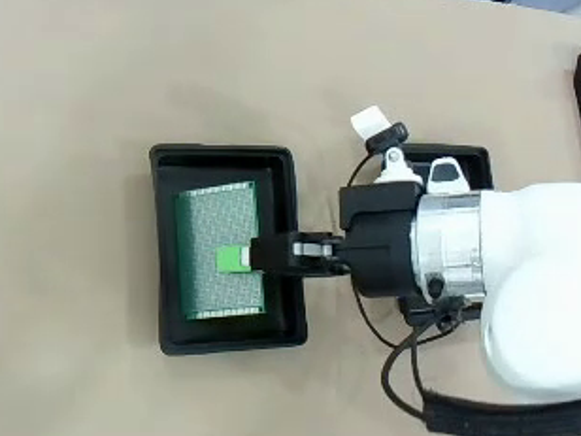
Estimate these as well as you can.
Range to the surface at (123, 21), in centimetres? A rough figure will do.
65 centimetres
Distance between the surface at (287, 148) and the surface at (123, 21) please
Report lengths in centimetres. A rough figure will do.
21 centimetres
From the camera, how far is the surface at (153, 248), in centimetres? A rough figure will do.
62 centimetres
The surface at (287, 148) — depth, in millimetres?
654 millimetres
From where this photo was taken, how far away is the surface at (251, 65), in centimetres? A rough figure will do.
69 centimetres
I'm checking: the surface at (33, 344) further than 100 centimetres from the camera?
No
